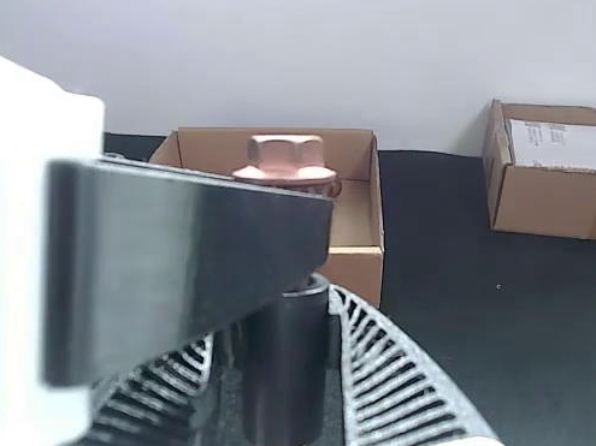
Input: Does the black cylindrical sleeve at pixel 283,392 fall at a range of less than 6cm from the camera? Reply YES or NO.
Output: NO
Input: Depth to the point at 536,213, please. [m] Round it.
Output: ~0.36m
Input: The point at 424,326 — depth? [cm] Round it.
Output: ~31cm
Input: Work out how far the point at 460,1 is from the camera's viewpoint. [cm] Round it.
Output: ~40cm
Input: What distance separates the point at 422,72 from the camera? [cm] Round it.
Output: ~43cm
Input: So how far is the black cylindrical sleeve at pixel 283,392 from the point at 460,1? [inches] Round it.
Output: ~14in
